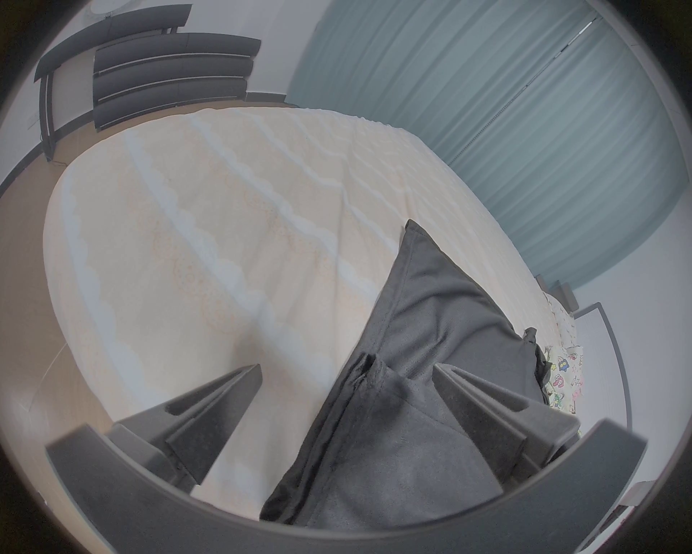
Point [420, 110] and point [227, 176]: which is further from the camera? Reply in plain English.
Comparing point [227, 176] and point [420, 110], the more distant object is point [420, 110].
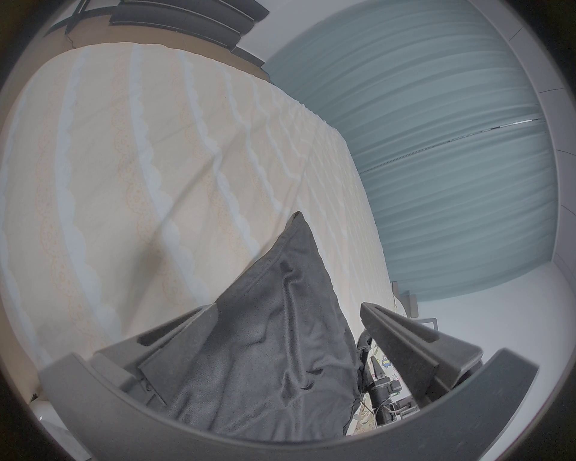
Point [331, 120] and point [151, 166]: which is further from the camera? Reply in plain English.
Comparing point [151, 166] and point [331, 120], the more distant object is point [331, 120].
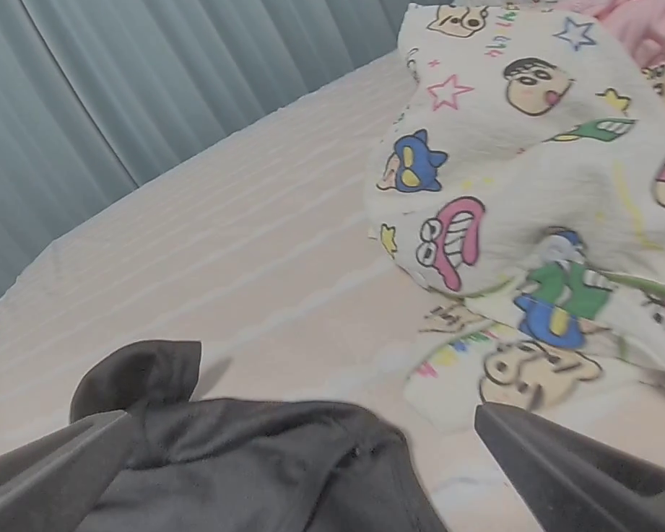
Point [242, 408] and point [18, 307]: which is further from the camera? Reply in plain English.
Comparing point [18, 307] and point [242, 408], the more distant object is point [18, 307].
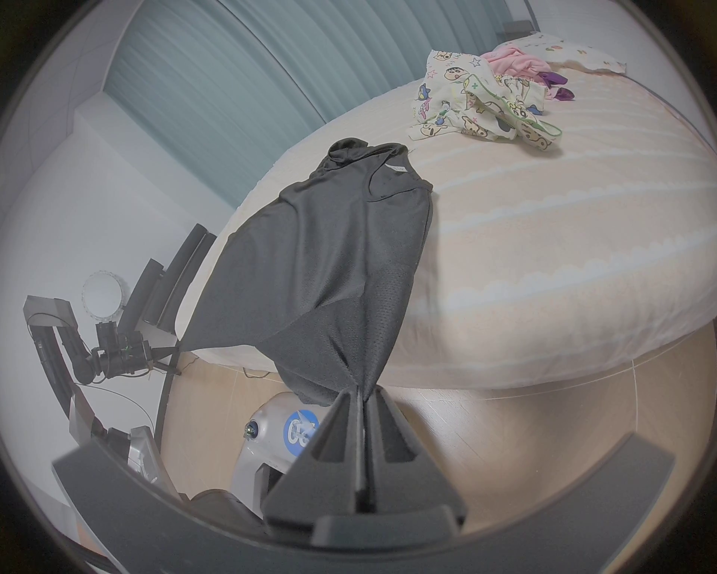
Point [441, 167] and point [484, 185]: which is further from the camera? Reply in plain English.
Comparing point [484, 185] and point [441, 167], the more distant object is point [441, 167].
